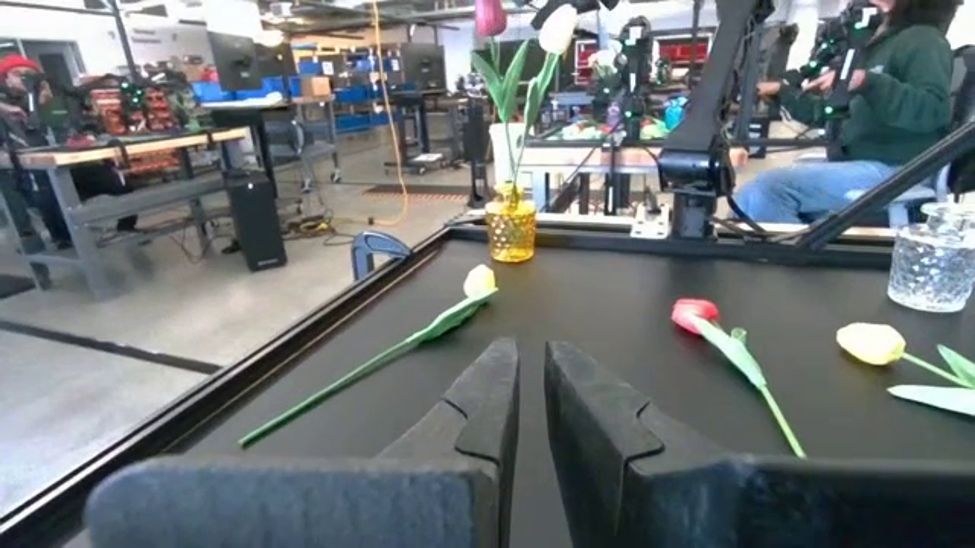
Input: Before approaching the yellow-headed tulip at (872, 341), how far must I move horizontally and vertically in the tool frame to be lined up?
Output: right 30.9 centimeters, then down 13.4 centimeters
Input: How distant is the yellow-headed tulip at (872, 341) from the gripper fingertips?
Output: 43.2 centimeters
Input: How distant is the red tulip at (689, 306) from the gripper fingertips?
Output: 40.6 centimeters
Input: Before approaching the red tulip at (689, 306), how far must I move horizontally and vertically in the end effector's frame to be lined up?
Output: right 18.0 centimeters, then down 13.2 centimeters
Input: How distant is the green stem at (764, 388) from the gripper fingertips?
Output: 34.2 centimeters
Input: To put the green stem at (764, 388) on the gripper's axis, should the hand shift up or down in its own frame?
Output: down
